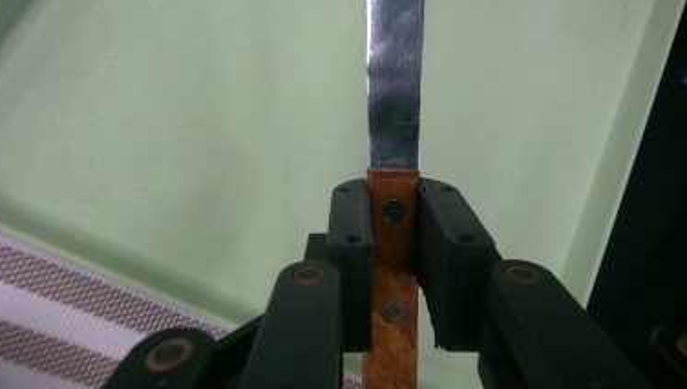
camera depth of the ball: Ball not found.
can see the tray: True.
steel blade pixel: (395,75)
